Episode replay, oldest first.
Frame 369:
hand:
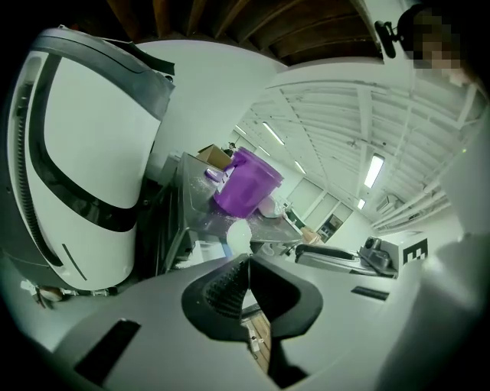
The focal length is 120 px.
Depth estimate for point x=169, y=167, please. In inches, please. 36.3 inches
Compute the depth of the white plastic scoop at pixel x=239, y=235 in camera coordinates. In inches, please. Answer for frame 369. 5.1 inches
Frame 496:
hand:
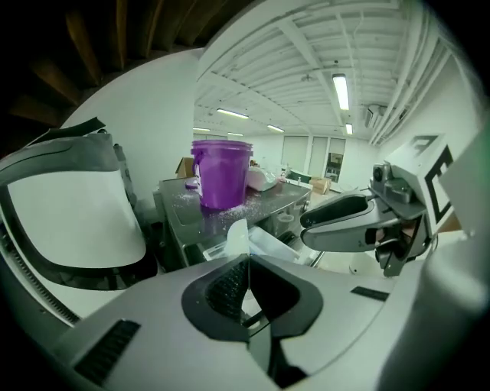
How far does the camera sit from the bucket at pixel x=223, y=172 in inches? 10.0 inches
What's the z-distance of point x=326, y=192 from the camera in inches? 169.3 inches
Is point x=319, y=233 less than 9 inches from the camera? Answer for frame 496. yes
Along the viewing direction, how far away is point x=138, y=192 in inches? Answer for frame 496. 41.6 inches
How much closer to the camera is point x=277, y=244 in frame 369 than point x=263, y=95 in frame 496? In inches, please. 80.2 inches
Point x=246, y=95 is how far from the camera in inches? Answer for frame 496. 94.4 inches
